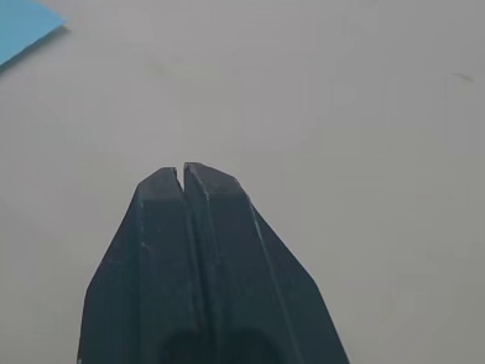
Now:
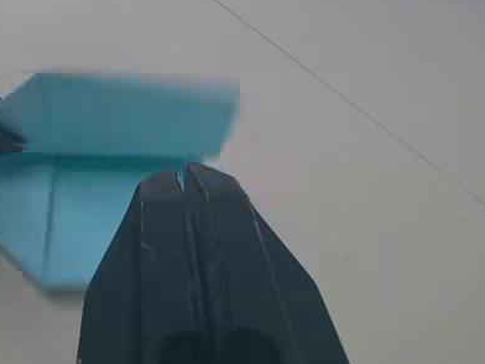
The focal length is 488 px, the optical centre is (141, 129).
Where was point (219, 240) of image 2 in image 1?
on the gripper
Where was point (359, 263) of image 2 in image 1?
[201, 64]
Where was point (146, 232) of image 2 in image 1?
on the gripper
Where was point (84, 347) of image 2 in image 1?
on the gripper
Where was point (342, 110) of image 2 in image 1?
out of view
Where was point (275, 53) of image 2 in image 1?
out of view
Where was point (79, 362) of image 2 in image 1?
on the gripper
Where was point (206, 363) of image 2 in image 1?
on the gripper
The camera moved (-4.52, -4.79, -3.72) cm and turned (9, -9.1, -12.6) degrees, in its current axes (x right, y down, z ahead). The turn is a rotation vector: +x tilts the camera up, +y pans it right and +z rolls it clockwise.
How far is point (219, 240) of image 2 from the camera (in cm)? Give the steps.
Same point in image 1: it moves with the camera, so can't triangulate
Depth by eye ≈ 6.7 cm
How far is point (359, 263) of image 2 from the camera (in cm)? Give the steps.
Same point in image 1: (201, 64)
Lens distortion: small
With the camera's turn undone = (201, 64) rotated by (-9, 9.1, 12.6) degrees = (286, 163)
Parallax in y = 163 - 263 = -100 px
Pixels from centre = 163 - 129 = 34 px
Depth = (focal length × move down - pixels from centre × move ahead) / parallax = (488 × (-4.79) - 34 × (-3.72)) / (-100) = (-2337.52 - (-126.48)) / (-100) = -2211.04 / (-100) = 22.1 cm
